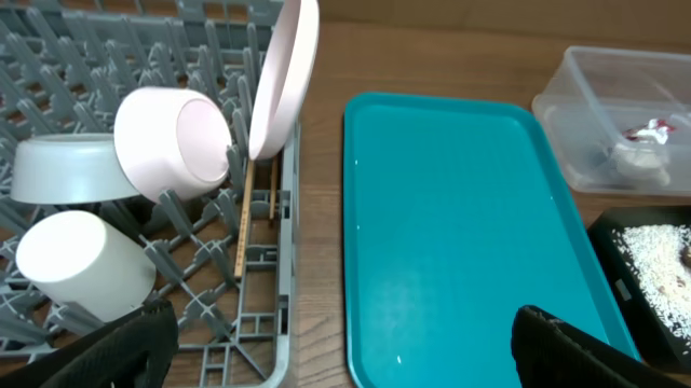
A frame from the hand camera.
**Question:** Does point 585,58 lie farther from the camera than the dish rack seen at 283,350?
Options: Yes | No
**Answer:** Yes

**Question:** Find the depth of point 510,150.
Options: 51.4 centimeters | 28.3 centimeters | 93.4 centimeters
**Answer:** 51.4 centimeters

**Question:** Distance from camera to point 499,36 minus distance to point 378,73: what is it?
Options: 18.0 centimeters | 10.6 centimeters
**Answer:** 10.6 centimeters

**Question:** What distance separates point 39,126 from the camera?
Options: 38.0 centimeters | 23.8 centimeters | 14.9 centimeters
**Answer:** 38.0 centimeters

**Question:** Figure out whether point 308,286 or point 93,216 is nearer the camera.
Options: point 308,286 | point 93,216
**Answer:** point 93,216

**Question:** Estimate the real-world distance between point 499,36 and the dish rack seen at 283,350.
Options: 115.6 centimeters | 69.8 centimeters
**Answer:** 69.8 centimeters

